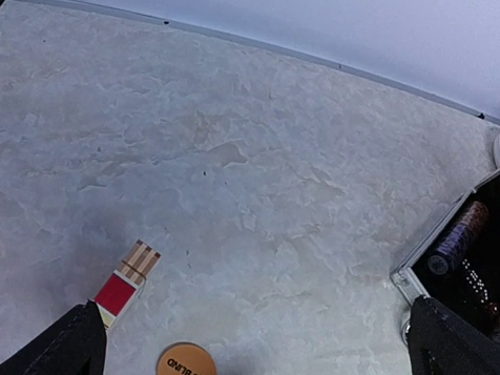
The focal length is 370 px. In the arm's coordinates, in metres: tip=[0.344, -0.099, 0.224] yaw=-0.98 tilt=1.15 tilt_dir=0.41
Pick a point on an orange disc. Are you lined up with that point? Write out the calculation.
Orange disc: pixel (187, 369)
Spot straight below the gripper: (159, 364)
Gap right in the image ≈ 0.024 m
Gap up in the image ≈ -0.003 m
Image right, in the arm's axes = (cos(yaw), sin(yaw)) = (cos(-0.98), sin(-0.98)) = (0.557, -0.830)
Image up, in the arm's axes = (-sin(yaw), cos(yaw)) = (0.830, 0.557)
Move = gap right · image right + gap up · image up = 0.024 · (0.557, -0.830) + (-0.003) · (0.830, 0.557) = (0.011, -0.022) m
Target = tip + move = (0.344, -0.099) + (0.011, -0.022) = (0.355, -0.121) m
Distance to move = √(0.011² + (-0.022)²) = 0.025 m
Lined up (within 0.02 m)? 0.025 ≥ 0.02, so no
